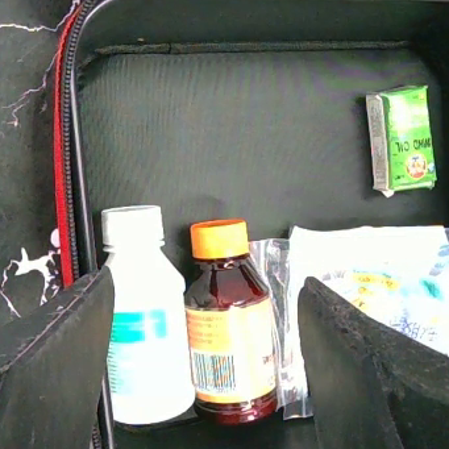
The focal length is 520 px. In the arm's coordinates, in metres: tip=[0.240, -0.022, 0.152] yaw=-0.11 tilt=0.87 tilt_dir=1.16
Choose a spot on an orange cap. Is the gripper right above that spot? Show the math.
Orange cap: pixel (223, 237)
Going straight down, the gripper lands at: (138, 251)
Offset right in the picture: about 0.042 m
Offset up in the picture: about 0.006 m
Picture right, in the arm's axes = (cos(yaw), sin(yaw)) = (cos(-0.11), sin(-0.11)) = (0.994, -0.110)
Picture up, in the arm's axes = (-sin(yaw), cos(yaw)) = (0.110, 0.994)
Move = offset right * picture right + offset up * picture up = 0.042 * (0.994, -0.110) + 0.006 * (0.110, 0.994) = (0.042, 0.001) m
Goal = tip + move = (0.240, -0.022) + (0.042, 0.001) = (0.282, -0.021) m
Length of the move = sqrt(0.042^2 + 0.001^2) = 0.042 m
Lined up (within 0.02 m)? 0.042 >= 0.02, so no
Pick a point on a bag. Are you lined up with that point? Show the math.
Bag: pixel (235, 33)
Going straight down, the gripper lands at: (138, 251)
Offset right in the picture: about 0.052 m
Offset up in the picture: about 0.109 m
Picture right, in the arm's axes = (cos(yaw), sin(yaw)) = (cos(-0.11), sin(-0.11)) = (0.994, -0.110)
Picture up, in the arm's axes = (-sin(yaw), cos(yaw)) = (0.110, 0.994)
Move = offset right * picture right + offset up * picture up = 0.052 * (0.994, -0.110) + 0.109 * (0.110, 0.994) = (0.064, 0.103) m
Goal = tip + move = (0.240, -0.022) + (0.064, 0.103) = (0.304, 0.081) m
Length of the move = sqrt(0.064^2 + 0.103^2) = 0.121 m
Lined up (within 0.02 m)? 0.121 >= 0.02, so no
